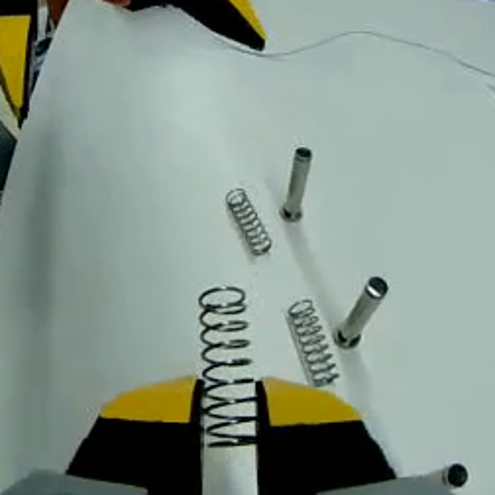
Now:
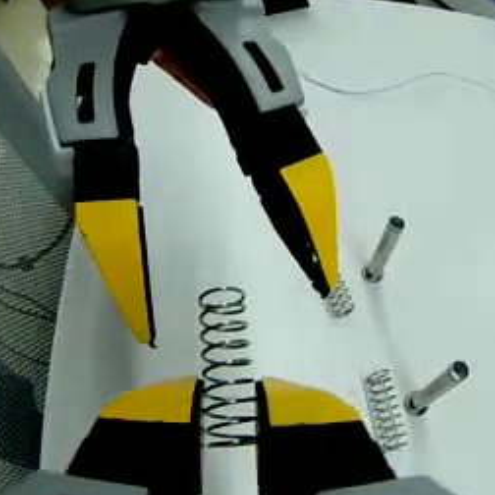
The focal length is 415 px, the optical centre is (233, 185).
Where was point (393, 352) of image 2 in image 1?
[316, 285]
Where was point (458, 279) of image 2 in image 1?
[382, 215]
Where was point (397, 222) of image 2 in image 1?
[304, 153]
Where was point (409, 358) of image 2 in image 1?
[333, 289]
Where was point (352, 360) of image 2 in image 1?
[275, 296]
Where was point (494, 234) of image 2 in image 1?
[419, 173]
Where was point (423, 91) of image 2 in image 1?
[345, 51]
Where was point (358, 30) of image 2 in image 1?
out of view
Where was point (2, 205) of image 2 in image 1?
out of view
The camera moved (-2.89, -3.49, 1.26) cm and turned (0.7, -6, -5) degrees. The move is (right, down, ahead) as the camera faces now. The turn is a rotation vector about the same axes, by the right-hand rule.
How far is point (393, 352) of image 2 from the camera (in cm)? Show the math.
Match in image 1: (316, 285)
Lens distortion: too large to triangulate
Estimated depth ≈ 24.1 cm
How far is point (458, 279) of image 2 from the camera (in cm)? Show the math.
Match in image 1: (382, 215)
Lens distortion: too large to triangulate
Estimated depth ≈ 28.2 cm
